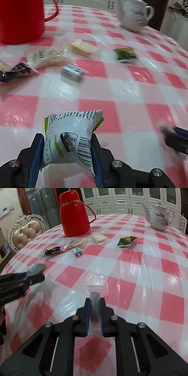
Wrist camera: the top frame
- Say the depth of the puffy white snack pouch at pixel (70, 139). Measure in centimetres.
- Around 8.7 centimeters.
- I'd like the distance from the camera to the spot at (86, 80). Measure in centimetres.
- I'd say 23.2 centimeters.
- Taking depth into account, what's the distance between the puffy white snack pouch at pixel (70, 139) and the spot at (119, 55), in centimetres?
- approx 25.6 centimeters
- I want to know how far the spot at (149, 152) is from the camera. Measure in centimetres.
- 16.0 centimeters from the camera.
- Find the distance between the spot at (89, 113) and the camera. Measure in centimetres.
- Maybe 10.9 centimeters.
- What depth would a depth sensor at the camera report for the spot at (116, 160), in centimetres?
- Roughly 7.9 centimeters.
